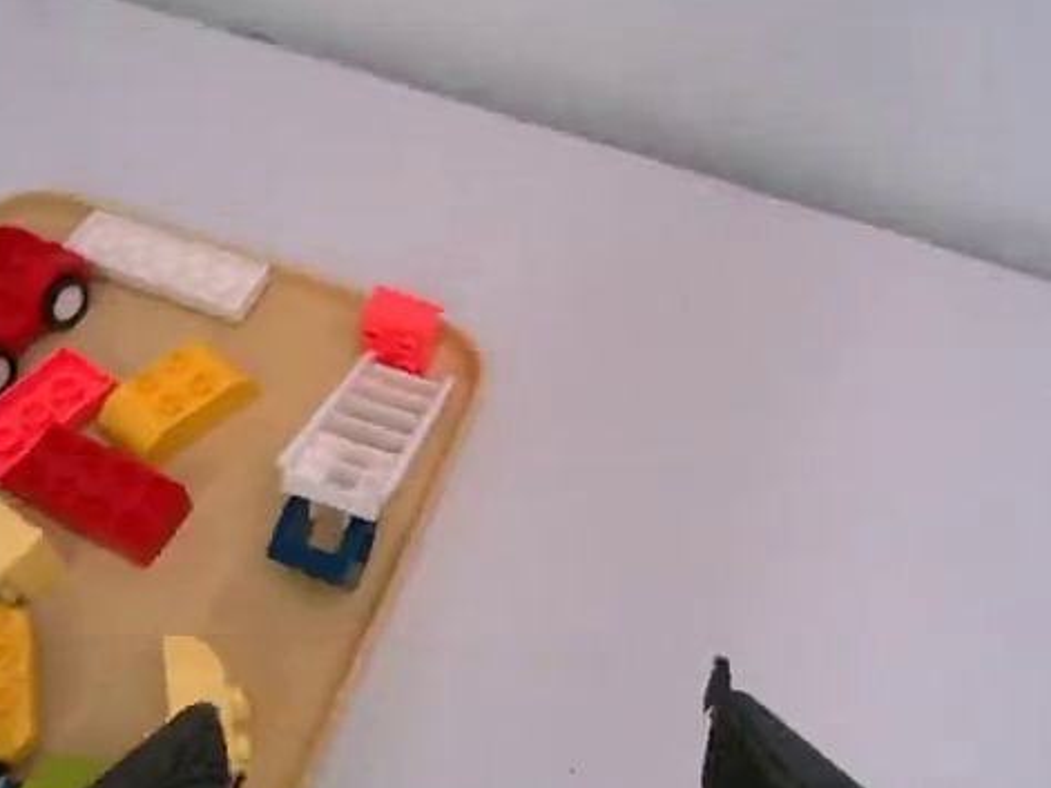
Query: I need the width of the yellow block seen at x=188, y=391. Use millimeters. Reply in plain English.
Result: The yellow block seen at x=188, y=391: about 36 mm.
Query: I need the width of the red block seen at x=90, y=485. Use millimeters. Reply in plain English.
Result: The red block seen at x=90, y=485: about 34 mm.
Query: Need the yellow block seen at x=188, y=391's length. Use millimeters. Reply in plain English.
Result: Probably 57 mm.
